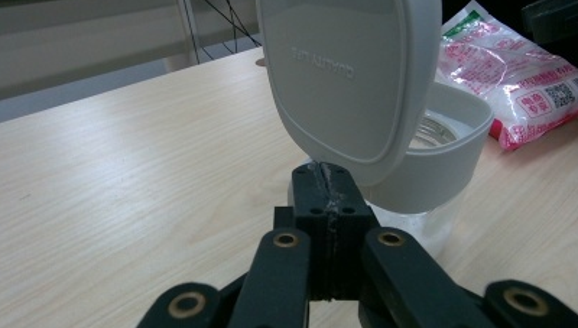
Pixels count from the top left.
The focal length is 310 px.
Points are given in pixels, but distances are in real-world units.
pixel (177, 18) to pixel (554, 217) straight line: 172.5 cm
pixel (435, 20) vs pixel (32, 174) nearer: Pixel (435, 20)
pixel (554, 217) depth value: 22.4 cm
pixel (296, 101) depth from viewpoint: 14.3 cm
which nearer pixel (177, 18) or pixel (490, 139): Pixel (490, 139)
